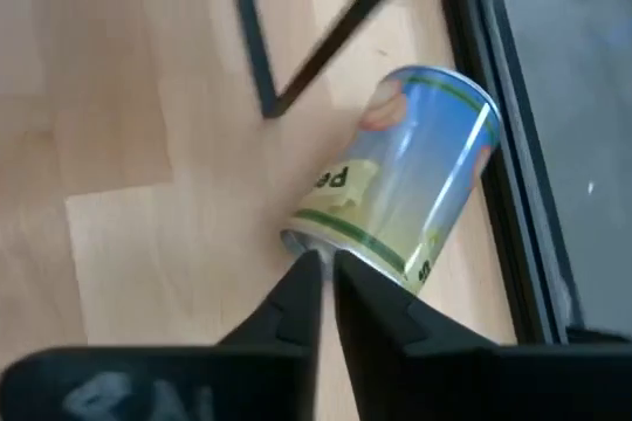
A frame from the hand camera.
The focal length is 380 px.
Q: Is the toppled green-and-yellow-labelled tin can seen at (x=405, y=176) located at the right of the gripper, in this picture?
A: Yes.
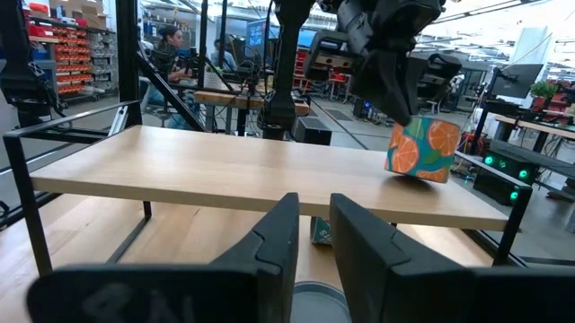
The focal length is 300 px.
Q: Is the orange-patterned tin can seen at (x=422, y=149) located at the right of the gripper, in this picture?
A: Yes.
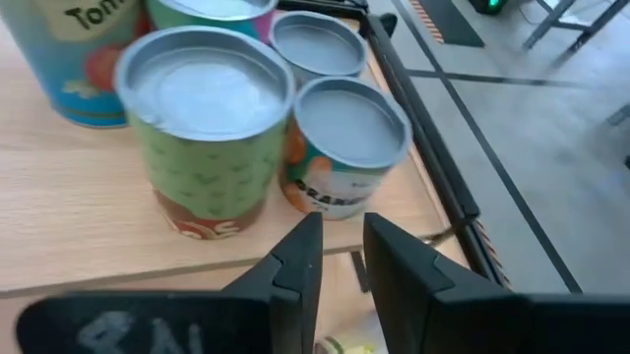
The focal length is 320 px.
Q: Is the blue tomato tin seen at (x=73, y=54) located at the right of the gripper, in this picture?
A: No.
